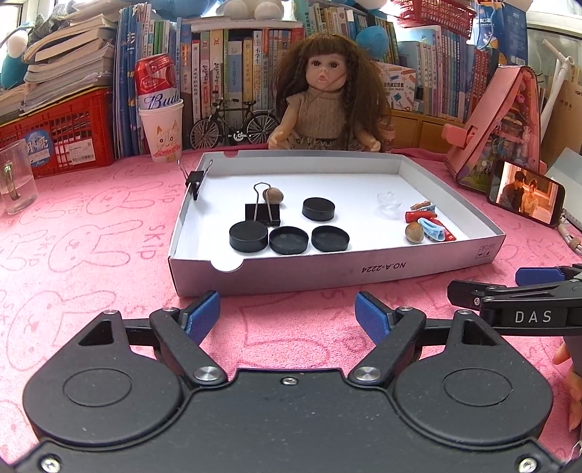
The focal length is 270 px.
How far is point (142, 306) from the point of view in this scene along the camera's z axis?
16.6 cm

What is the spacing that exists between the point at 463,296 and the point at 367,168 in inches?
10.66

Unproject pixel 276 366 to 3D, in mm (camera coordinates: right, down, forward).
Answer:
(-7, 77, 140)

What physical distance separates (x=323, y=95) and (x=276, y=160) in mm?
142

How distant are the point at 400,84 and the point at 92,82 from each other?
1.934 feet

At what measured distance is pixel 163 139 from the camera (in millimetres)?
392

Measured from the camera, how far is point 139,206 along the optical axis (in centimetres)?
28.5

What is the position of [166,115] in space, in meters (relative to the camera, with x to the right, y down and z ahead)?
(-0.193, -0.178, 0.367)

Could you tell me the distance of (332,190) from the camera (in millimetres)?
337

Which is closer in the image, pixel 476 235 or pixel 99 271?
pixel 99 271

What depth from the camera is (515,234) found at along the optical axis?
0.924ft

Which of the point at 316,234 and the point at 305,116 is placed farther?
the point at 305,116

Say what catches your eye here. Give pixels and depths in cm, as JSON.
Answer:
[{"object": "doll", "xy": [327, 102], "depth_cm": 40.1}, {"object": "black binder clip", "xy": [263, 213], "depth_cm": 25.7}, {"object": "brown nut", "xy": [273, 195], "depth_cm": 28.5}, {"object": "shallow white box lid", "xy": [327, 273], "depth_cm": 18.2}]

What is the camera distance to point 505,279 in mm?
206

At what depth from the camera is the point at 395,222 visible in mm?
281

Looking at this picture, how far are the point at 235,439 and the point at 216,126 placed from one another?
19.43 inches

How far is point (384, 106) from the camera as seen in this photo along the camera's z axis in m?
0.39

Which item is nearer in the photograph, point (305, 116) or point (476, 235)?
point (476, 235)
